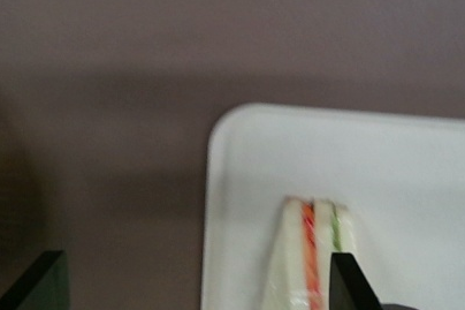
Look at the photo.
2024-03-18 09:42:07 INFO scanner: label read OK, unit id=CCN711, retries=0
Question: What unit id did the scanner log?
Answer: CCN711

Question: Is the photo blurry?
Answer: Yes, the photo is blurry.

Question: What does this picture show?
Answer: A blurry view of a white tray with rounded corners on a brownish surface, holding a wrapped item that looks like a sandwich, with dark gripper fingers at the bottom edge.

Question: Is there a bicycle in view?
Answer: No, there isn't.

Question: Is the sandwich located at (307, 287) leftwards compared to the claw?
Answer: No

